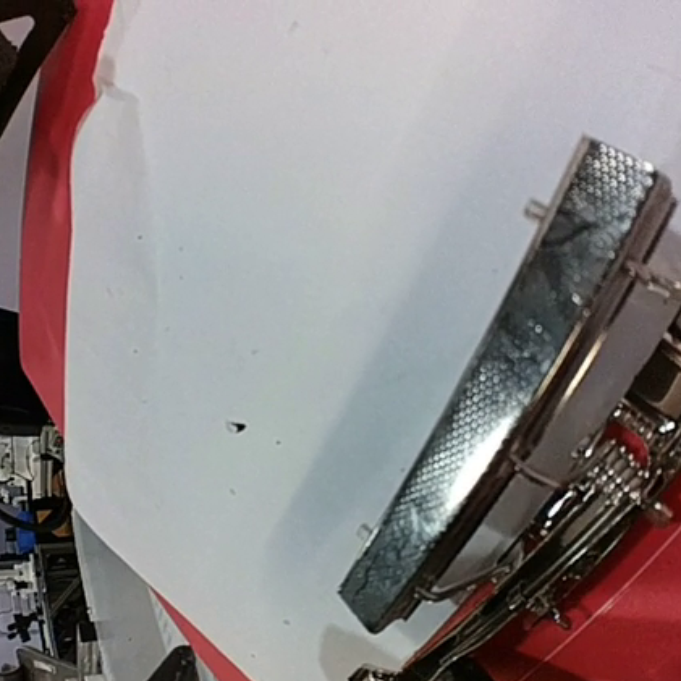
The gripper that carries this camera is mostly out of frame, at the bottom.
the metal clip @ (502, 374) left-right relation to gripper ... right
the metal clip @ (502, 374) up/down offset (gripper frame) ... up: 61 millimeters
